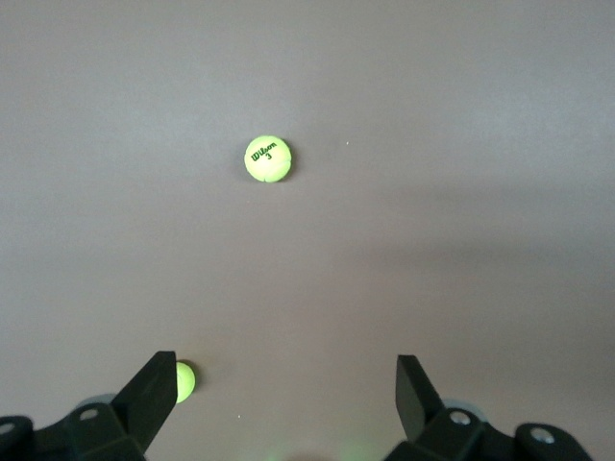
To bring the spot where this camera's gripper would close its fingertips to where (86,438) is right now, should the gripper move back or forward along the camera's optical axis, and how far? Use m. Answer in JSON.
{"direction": "back", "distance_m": 0.070}

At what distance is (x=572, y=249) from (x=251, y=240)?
52.2cm

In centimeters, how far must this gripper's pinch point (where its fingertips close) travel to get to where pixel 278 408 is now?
58.2

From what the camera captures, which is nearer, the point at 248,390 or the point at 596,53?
the point at 596,53

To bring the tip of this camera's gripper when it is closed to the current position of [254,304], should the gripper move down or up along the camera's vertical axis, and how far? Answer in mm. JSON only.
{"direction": "down", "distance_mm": 59}

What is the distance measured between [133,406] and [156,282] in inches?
22.32

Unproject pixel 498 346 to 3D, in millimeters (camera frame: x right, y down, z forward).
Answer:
(323, 192, 637)

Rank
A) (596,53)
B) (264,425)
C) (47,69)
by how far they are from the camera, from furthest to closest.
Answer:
(264,425) > (47,69) > (596,53)

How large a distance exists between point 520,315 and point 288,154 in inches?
18.45

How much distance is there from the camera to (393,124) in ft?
1.865

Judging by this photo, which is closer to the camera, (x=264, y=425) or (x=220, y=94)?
(x=220, y=94)

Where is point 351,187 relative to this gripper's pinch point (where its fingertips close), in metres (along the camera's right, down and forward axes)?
(0.075, -0.137, 0.428)

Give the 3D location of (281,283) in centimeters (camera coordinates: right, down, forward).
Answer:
(-5.0, 8.3, 63.1)

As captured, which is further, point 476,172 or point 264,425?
point 264,425

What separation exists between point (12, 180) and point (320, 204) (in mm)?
513

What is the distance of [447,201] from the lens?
0.590 m

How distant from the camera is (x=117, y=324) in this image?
66.1 cm

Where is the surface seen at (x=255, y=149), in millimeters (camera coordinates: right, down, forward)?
(-80, -123, 536)

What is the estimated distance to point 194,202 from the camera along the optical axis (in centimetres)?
60.8

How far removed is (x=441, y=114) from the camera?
56.3cm

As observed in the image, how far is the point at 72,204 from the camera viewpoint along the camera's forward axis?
619mm

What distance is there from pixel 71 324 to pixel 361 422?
55.6 centimetres

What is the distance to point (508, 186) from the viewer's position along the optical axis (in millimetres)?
581

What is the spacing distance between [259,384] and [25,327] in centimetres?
43.8

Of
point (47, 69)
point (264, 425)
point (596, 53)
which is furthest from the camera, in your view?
point (264, 425)

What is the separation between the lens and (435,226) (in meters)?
0.599

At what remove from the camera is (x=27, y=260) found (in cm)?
64.3
